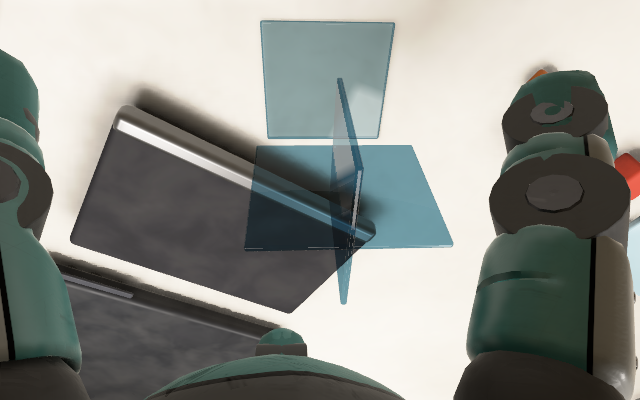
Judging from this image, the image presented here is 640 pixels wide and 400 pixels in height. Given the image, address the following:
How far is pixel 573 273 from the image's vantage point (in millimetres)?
62

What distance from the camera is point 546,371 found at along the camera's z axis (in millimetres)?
55

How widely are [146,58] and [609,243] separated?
27.1 cm

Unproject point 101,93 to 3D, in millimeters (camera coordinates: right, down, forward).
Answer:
(-151, -74, 271)

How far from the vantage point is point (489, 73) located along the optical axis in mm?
277

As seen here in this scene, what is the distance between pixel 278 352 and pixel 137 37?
0.212 metres

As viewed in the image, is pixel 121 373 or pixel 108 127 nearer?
pixel 108 127

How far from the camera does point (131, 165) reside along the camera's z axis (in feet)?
0.916

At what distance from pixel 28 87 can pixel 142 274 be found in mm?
344

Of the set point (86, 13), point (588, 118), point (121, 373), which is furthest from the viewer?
point (121, 373)

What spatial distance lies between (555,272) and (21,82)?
11.3 centimetres

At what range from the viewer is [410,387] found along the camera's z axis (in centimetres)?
60.5

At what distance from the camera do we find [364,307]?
0.457 metres

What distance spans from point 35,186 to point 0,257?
1.7 cm

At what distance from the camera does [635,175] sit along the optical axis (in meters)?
0.314

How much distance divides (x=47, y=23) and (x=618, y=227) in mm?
301

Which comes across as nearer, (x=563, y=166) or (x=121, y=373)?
(x=563, y=166)

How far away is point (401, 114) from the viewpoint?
0.295 meters

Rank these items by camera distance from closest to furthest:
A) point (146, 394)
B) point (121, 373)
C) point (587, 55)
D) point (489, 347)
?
point (489, 347) → point (587, 55) → point (121, 373) → point (146, 394)

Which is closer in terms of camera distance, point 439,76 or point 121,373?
point 439,76

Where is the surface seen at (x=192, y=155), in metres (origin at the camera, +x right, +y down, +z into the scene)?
(-0.089, -0.031, 0.274)

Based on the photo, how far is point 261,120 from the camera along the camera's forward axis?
29.1cm

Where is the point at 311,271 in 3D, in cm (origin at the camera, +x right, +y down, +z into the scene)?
(-0.8, 6.7, 36.7)
